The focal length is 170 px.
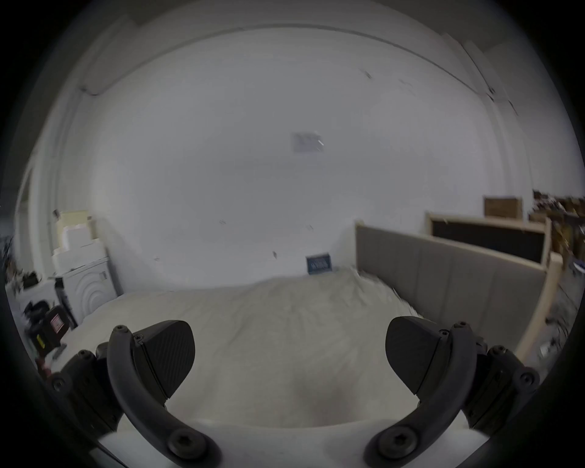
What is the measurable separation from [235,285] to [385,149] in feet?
5.388

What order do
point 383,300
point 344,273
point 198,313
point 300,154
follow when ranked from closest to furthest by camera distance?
point 383,300 < point 198,313 < point 344,273 < point 300,154

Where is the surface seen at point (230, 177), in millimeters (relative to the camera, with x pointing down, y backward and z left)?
(-399, -1125, 441)

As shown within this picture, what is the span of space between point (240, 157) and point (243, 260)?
0.735 meters

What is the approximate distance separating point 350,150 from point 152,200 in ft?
5.268

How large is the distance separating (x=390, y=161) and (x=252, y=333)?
155.0 centimetres

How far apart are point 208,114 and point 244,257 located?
115.6cm

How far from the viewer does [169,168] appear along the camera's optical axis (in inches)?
41.48

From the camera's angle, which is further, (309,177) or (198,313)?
(309,177)

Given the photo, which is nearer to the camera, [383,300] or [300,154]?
[383,300]

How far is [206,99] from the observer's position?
1010mm

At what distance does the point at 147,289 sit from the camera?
1134 mm

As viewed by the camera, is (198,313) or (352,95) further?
(352,95)

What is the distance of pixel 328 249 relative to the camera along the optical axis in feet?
4.170

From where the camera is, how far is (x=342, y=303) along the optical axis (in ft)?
2.413

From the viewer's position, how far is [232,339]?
1.912 feet

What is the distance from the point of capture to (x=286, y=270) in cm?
125.4

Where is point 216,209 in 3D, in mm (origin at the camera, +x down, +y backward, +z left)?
(-179, -1142, 539)

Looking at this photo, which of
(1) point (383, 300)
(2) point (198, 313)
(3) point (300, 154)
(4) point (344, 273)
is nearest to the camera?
(1) point (383, 300)

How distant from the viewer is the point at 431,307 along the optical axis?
18.34 inches

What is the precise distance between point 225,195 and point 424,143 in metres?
1.913

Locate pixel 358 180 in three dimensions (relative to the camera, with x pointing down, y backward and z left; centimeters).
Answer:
(-41.7, -122.8, -50.6)

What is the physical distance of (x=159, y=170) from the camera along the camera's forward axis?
1042 millimetres
